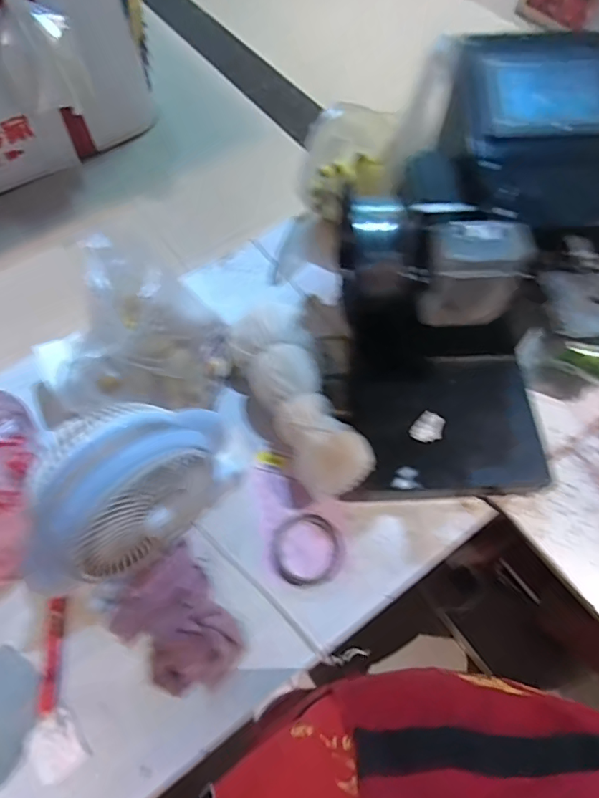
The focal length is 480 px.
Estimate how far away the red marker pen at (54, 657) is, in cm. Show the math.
Opposite edges: (58, 597), (46, 717)
Real size across the line of sight ~ 14.8 cm
Size in pixels = sqrt((58 - 46)**2 + (717 - 597)**2) = 121 px
Depth = focal length * real size / size in pixels = 480 * 14.8 / 121 = 58.7 cm
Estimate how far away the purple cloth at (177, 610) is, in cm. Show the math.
Opposite edges: (139, 572), (214, 686)
Real size across the line of sight ~ 16.5 cm
Size in pixels = sqrt((214 - 139)**2 + (686 - 572)**2) = 136 px
Depth = focal length * real size / size in pixels = 480 * 16.5 / 136 = 58.2 cm
